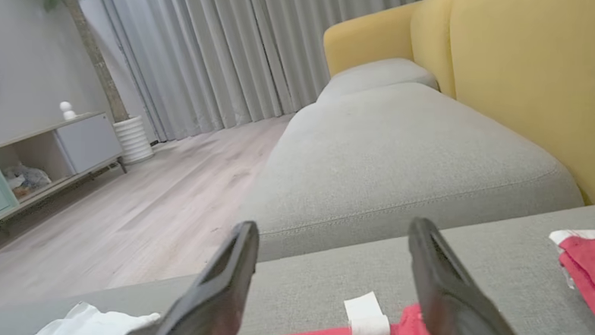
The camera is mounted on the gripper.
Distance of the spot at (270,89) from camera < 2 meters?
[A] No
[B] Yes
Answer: A
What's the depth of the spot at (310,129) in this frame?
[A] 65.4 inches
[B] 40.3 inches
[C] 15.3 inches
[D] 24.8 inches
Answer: B
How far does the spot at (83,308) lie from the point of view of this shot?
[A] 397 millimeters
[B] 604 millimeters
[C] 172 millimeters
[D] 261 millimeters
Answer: A
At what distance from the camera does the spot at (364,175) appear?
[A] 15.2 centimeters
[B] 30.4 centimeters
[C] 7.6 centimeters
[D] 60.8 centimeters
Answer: D
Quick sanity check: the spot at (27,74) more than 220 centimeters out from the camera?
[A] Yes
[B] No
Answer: A
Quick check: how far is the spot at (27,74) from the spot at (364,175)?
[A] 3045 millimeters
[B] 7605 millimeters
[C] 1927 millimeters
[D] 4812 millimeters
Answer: A
